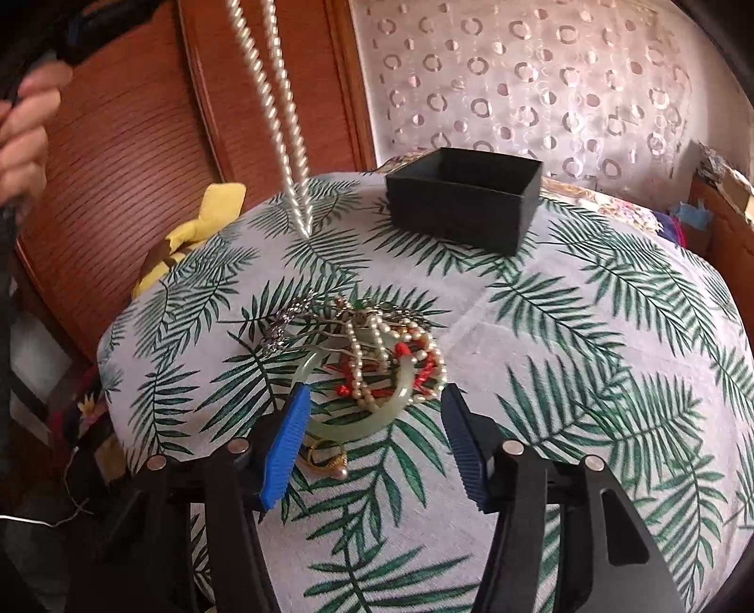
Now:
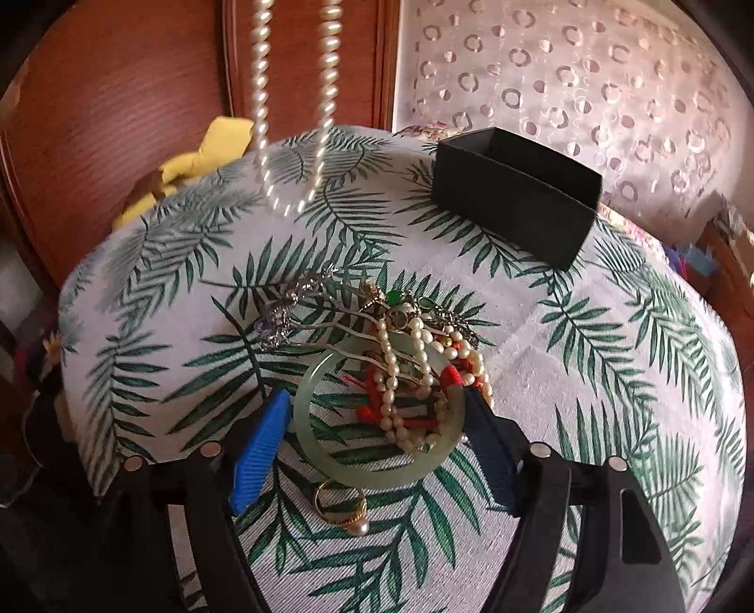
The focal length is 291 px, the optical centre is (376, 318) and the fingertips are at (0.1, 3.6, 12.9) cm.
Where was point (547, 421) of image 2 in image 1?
[499, 377]
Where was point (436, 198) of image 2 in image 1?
[396, 223]
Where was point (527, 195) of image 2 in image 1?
[466, 202]
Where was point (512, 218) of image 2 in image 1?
[458, 224]
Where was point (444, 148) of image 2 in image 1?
[391, 181]
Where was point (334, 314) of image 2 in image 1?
[319, 327]
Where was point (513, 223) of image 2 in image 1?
[460, 228]
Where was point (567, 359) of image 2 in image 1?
[517, 326]
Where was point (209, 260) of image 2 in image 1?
[223, 306]
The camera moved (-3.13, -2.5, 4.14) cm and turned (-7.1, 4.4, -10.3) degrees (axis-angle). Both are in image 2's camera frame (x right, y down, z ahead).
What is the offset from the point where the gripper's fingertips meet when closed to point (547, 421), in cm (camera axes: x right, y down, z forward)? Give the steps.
Same point in image 1: (499, 377)
Lens distortion: too large to triangulate
Estimated depth ≈ 11.7 cm
Right of the camera ≈ 8.3 cm
Down from the camera ≈ 5.0 cm
From the fingertips = (right, down, depth) - fingertips = (8.3, 5.0, 11.7) - (0.1, 3.6, 12.9) = (8.2, 1.4, -1.2) cm
Between the fingers? no
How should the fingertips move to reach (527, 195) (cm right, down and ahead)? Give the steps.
Same point in image 1: (466, 202)
Lens distortion: too large to triangulate
Estimated depth ≈ 16.7 cm
Right of the camera ≈ 10.4 cm
Down from the camera ≈ -8.4 cm
From the fingertips = (right, down, depth) - fingertips = (10.4, -8.4, 16.7) - (0.1, 3.6, 12.9) = (10.3, -12.0, 3.8) cm
Between the fingers? no
